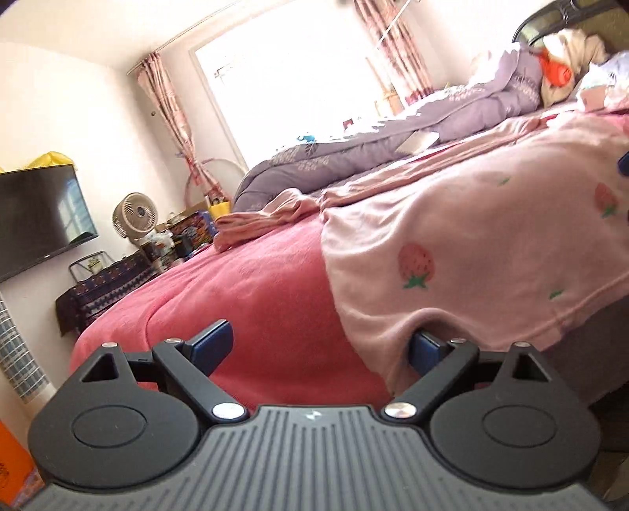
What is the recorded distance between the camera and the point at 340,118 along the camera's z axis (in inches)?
104.00

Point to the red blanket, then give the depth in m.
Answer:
(255,291), 0.219 m

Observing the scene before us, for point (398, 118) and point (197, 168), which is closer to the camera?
point (398, 118)

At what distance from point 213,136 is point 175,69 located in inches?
37.15

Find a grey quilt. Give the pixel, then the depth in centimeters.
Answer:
[354, 157], 116.5 centimeters

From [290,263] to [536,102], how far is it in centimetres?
141.0

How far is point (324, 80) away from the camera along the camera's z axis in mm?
2516

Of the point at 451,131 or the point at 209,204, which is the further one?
the point at 209,204

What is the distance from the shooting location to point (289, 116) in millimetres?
2632

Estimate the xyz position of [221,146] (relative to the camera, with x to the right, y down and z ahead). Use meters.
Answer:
(-0.921, -1.063, 2.625)

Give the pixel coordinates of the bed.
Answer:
(117,326)

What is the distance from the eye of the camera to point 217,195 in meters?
2.65

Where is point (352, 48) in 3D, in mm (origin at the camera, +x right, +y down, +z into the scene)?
(345, -2006, 2321)

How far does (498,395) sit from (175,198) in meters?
2.99

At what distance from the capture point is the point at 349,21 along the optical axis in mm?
2199

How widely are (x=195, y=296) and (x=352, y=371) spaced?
0.523ft

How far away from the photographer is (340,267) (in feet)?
0.63

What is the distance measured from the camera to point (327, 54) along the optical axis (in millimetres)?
2419

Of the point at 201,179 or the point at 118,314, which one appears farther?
the point at 201,179

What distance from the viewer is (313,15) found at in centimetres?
226.2
